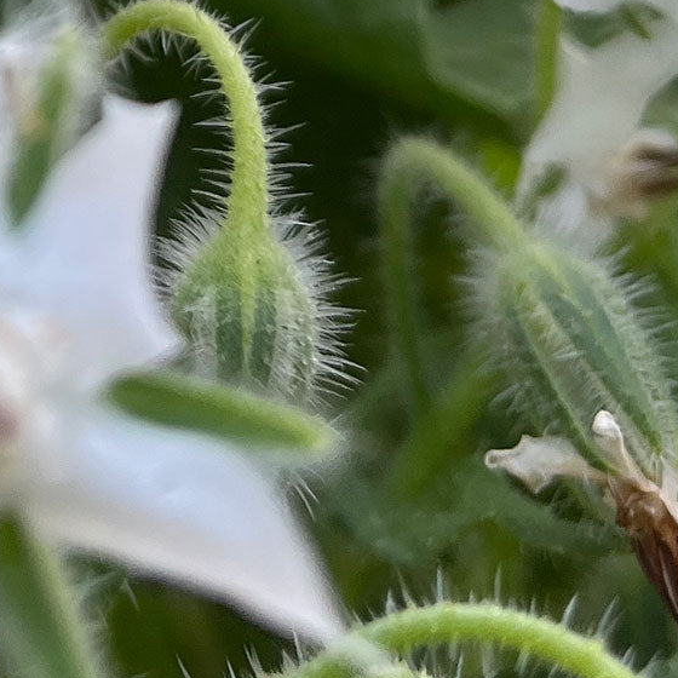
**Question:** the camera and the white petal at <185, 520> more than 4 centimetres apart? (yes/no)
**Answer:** Yes

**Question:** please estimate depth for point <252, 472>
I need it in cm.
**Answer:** 9.0

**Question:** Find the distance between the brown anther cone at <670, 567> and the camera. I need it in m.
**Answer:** 0.111

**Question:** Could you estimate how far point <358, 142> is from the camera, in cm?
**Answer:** 15.4

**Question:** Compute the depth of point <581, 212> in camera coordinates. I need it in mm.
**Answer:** 130

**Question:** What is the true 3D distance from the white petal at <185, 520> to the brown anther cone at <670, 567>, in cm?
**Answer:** 2.9

